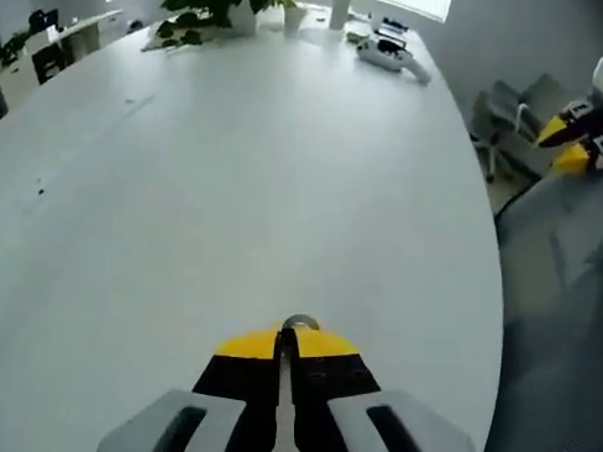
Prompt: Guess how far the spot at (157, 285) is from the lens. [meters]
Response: 0.195

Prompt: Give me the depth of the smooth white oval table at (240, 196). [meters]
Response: 0.262

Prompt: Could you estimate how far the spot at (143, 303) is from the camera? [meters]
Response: 0.183

